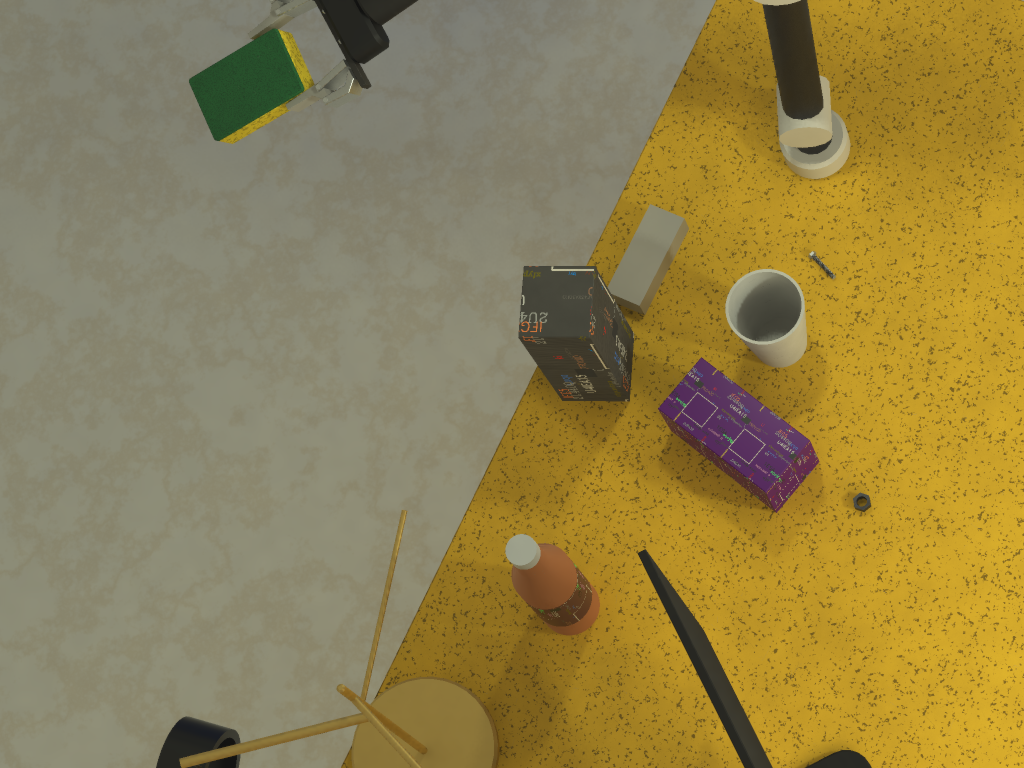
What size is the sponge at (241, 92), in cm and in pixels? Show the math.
True size ≈ 11.0 cm
Opposite edges: (204, 114), (301, 57)
Size in the image = √((301 − 204)² + (114 − 57)²) = 113 px
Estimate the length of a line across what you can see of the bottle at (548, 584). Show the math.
True size ≈ 5.8 cm
Opposite edges: (527, 602), (573, 563)
Size in the image = √((573 − 527)² + (602 − 563)²) = 60 px
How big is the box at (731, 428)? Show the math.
True size ≈ 15.5 cm
Opposite edges: (677, 386), (800, 482)
Size in the image = √((800 − 677)² + (482 − 386)²) = 156 px
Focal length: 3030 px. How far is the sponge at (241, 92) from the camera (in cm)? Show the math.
Distance = focal length × true size / size in the image = 3030 × 11.0 / 113 = 295.0 cm
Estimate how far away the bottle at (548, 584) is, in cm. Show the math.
Distance = focal length × true size / size in the image = 3030 × 5.8 / 60 = 292.9 cm
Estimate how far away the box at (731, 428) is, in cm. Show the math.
Distance = focal length × true size / size in the image = 3030 × 15.5 / 156 = 301.1 cm
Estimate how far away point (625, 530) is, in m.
3.05
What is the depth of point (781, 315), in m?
3.07
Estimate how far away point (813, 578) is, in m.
2.99
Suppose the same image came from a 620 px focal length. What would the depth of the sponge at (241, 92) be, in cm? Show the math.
Distance = focal length × true size / size in the image = 620 × 11.0 / 113 = 60.4 cm
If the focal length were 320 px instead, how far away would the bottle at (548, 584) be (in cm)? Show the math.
Distance = focal length × true size / size in the image = 320 × 5.8 / 60 = 30.9 cm
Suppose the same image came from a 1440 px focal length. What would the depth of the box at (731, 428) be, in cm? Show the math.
Distance = focal length × true size / size in the image = 1440 × 15.5 / 156 = 143.1 cm
